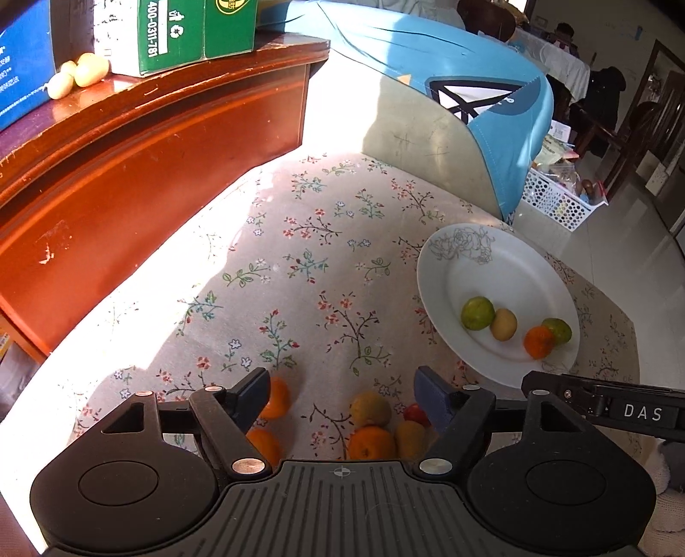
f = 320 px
Comparing how far the kiwi near (370, 409) and the plate near (492, 266) are from the camera, the nearer is the kiwi.
The distance of the red-brown wooden cabinet near (128, 172) from the point at (475, 265) is about 35.9 centimeters.
Taking depth into account, the point at (225, 442) and the plate near (492, 266) are 34.0 centimeters apart.
By my estimate, the red-brown wooden cabinet near (128, 172) is 21.4 centimeters from the camera.
The scene depth at the point at (225, 442) is 6.9 centimeters.
